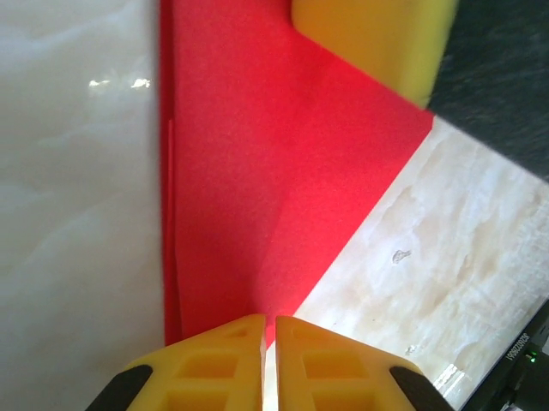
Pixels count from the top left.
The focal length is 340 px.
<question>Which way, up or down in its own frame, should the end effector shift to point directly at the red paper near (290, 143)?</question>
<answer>up</answer>
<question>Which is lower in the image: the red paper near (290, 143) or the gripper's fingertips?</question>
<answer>the gripper's fingertips</answer>
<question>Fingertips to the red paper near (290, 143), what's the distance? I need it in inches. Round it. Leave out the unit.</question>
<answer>2</answer>
